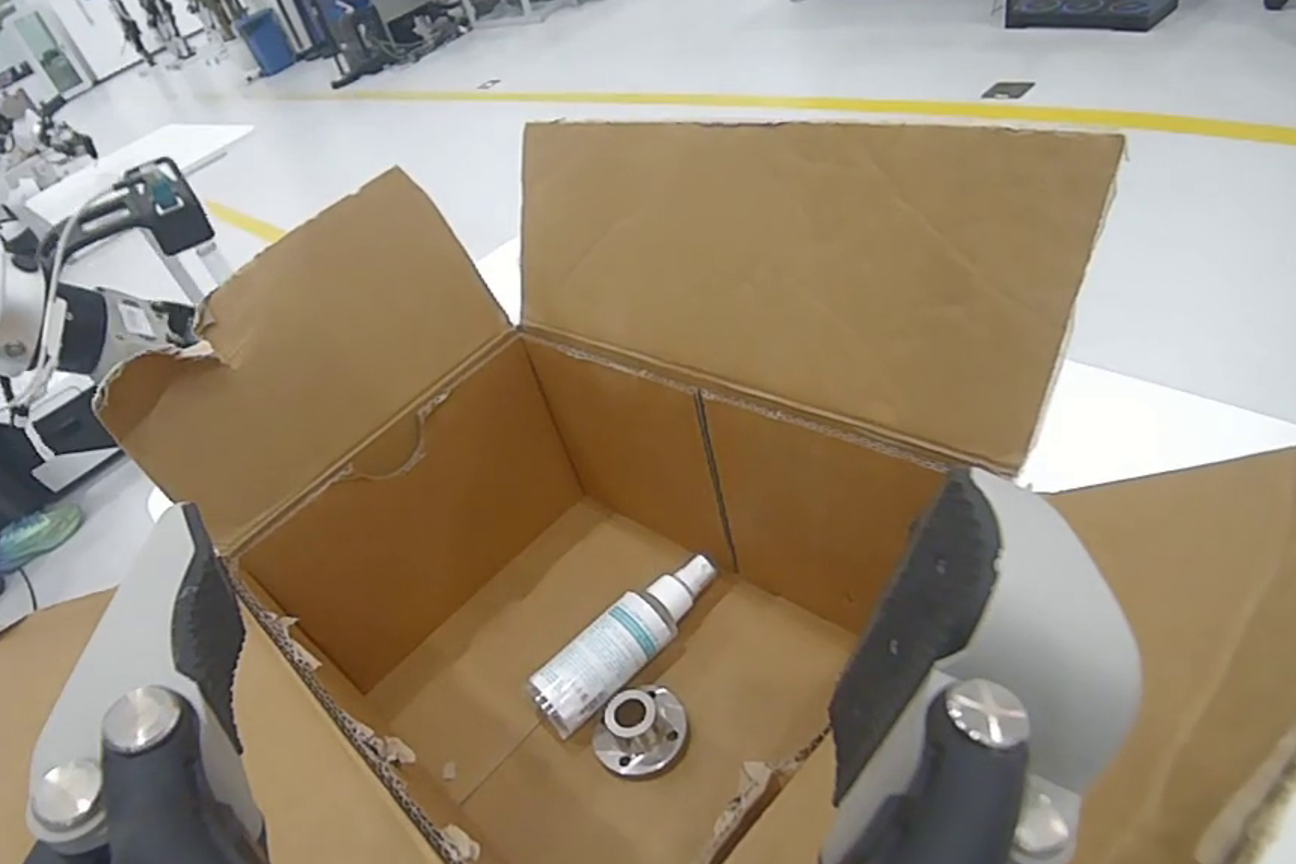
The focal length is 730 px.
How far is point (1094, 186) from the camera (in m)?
0.219
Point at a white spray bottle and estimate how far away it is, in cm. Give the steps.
Location: (619, 638)
Edges: (543, 713), (711, 563)
Apparent size = sqrt((711 - 543)^2 + (713 - 563)^2) = 225 px
Real size ≈ 13.7 cm
Depth = focal length * real size / apparent size = 730 * 13.7 / 225 = 44.4 cm
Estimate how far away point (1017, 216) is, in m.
0.239
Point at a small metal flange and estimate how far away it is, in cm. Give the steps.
Location: (643, 733)
Edges: (606, 768), (676, 698)
Apparent size = sqrt((676 - 606)^2 + (768 - 698)^2) = 99 px
Real size ≈ 5.5 cm
Depth = focal length * real size / apparent size = 730 * 5.5 / 99 = 40.6 cm
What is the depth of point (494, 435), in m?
0.480
